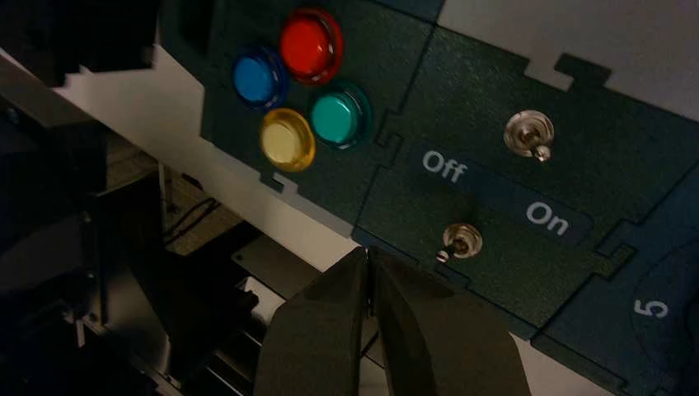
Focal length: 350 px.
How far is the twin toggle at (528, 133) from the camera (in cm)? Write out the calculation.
True size ≈ 1.8 cm
Edges: (524, 157), (533, 110)
Size in the image = sqrt((533 - 524)^2 + (157 - 110)^2) = 48 px
Depth = focal length * true size / size in the image = 350 * 1.8 / 48 = 13.1 cm
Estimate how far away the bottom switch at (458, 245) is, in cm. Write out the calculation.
True size ≈ 1.6 cm
Edges: (454, 224), (461, 258)
Size in the image = sqrt((461 - 454)^2 + (258 - 224)^2) = 35 px
Depth = focal length * true size / size in the image = 350 * 1.6 / 35 = 16.0 cm
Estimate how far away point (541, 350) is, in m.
0.162
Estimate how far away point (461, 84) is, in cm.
13.8
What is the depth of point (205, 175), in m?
0.354
